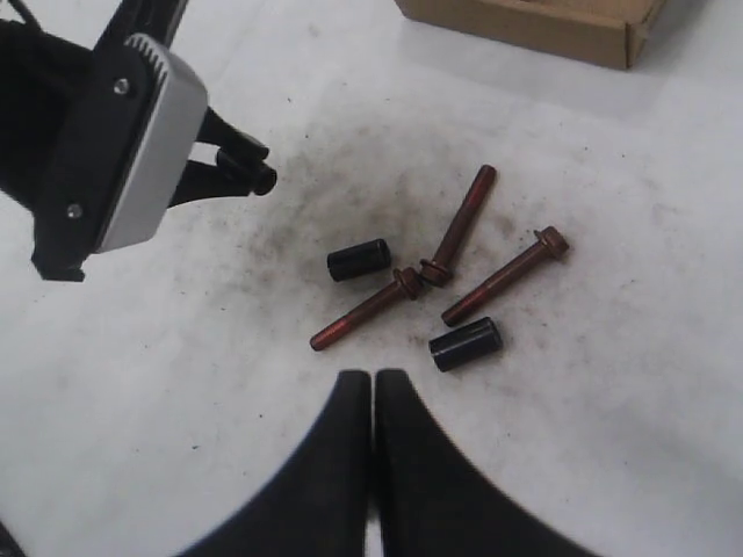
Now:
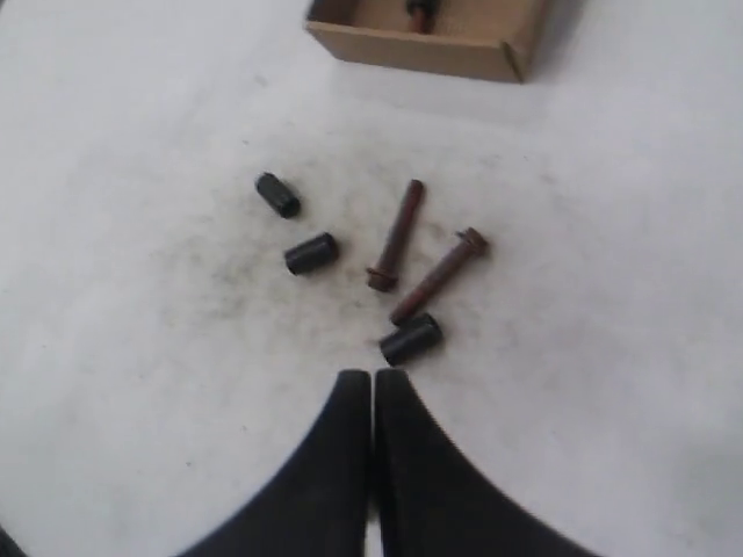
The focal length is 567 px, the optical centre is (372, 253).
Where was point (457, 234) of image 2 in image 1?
[533, 233]
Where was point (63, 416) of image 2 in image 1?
[51, 377]
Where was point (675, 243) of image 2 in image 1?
out of view
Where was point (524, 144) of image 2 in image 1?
[620, 139]
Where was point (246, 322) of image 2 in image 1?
[272, 299]
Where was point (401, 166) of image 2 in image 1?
[471, 147]
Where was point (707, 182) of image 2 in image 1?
out of view
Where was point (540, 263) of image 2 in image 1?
[628, 278]
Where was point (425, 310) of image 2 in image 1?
[485, 313]
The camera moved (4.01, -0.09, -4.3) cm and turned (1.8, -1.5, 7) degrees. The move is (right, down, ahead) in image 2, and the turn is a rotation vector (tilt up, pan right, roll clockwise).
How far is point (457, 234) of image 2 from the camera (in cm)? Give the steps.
Same point in image 1: (533, 233)
Lens distortion: small
With the camera's turn undone = (533, 233) rotated by (-1.8, 1.5, -7) degrees = (546, 230)
Disparity in x = 546 - 457 = 89 px
Pixels from centre = 546 - 372 = 174 px
Depth = (focal length * move right - pixels from centre * move ahead) / disparity = (567 * 4.01 - 174 * (-4.3)) / 89 = (2273.67 - (-748.2)) / 89 = 3021.87 / 89 = 34.0 cm
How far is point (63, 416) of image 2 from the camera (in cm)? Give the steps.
Same point in image 1: (51, 377)
Lens distortion: small
With the camera's turn undone = (51, 377) rotated by (-1.8, 1.5, -7) degrees = (86, 431)
Disparity in x = 86 - 63 = 23 px
Pixels from centre = 86 - 372 = -286 px
Depth = (focal length * move right - pixels from centre * move ahead) / disparity = (567 * 4.01 - (-286) * (-4.3)) / 23 = (2273.67 - 1229.8) / 23 = 1043.87 / 23 = 45.4 cm
